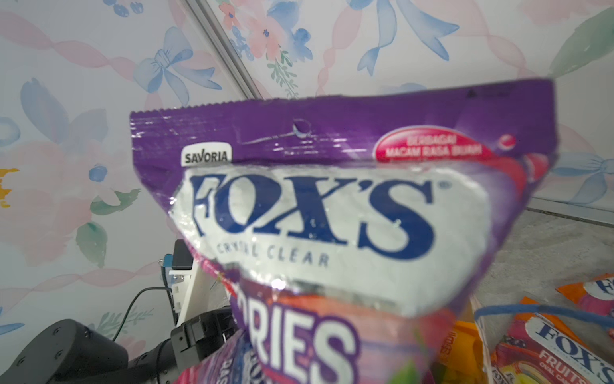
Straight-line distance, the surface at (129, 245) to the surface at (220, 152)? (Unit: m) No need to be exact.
0.60 metres
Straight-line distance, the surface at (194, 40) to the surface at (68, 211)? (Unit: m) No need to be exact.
0.40 metres
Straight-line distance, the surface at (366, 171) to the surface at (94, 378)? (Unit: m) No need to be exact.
0.28 metres
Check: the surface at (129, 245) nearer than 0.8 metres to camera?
yes
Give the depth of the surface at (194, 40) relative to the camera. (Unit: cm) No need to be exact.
59 centimetres
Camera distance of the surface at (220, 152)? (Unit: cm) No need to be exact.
8 centimetres
